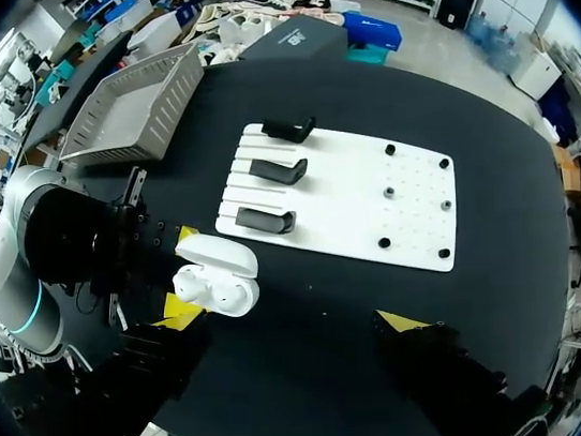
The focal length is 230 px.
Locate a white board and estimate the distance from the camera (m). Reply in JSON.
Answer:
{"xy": [356, 203], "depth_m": 0.255}

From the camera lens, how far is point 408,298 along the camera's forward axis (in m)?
0.227

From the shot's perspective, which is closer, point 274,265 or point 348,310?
point 348,310

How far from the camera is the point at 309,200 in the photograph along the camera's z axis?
0.263 metres

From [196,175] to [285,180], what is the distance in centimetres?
14.0

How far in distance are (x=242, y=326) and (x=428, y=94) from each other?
45.6 cm

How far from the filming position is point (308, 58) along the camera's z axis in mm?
345

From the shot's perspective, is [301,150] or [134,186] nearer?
[134,186]

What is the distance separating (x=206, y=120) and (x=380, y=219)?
304 millimetres

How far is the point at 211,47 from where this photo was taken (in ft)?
2.243

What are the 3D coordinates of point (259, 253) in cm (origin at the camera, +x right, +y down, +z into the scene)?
(-3.6, 4.2, 26.5)

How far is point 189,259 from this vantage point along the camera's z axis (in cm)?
12.0

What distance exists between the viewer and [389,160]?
26.2cm

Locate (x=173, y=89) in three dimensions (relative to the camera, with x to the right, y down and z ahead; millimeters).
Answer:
(-195, -218, 297)

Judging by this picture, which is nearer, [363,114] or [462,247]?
[462,247]

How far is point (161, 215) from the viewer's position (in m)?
0.298

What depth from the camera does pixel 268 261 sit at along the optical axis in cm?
26.1

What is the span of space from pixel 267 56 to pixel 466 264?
0.680 meters
